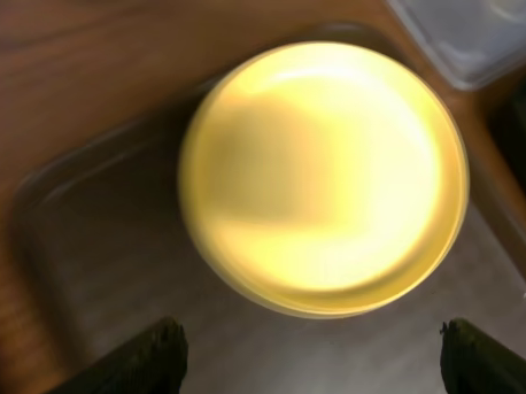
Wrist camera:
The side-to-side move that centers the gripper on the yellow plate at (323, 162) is 1.0 centimetres right.
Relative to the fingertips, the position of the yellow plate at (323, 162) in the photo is higher.
